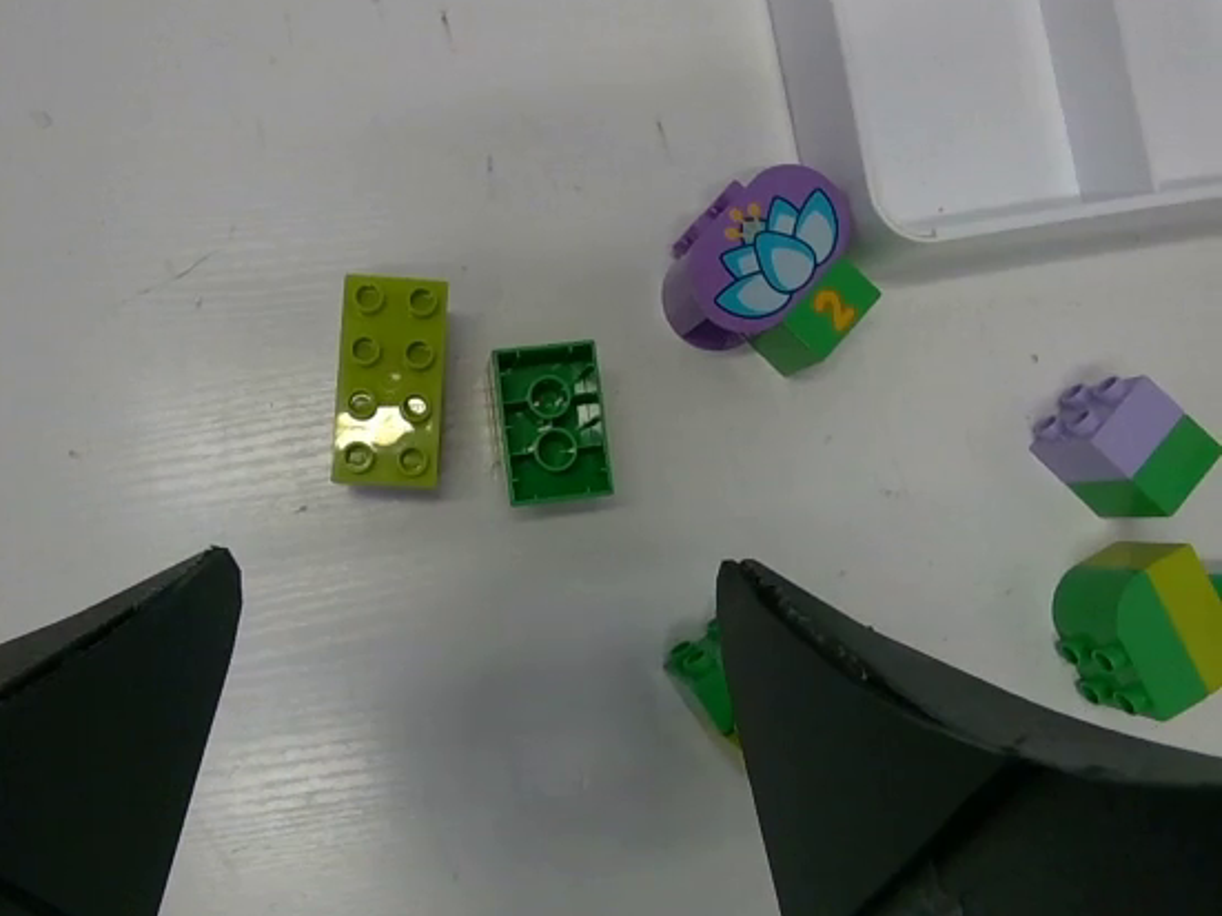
**Question:** Is the green lego at [544, 384] small enough across to fit between gripper fingers set to 0.07m?
**Answer:** Yes

**Question:** Toward the green brick at [846, 296], how far does the green lego at [544, 384] need to go in each camera direction: left/right, up/down, forward/back? Answer in m.
**Answer:** 0.100m to the right, 0.031m up and 0.014m forward

**Question:** Which direction in the image, down or up, should the green lego at [544, 384] be moved toward the white tray at [1007, 92]?
**Answer:** Up

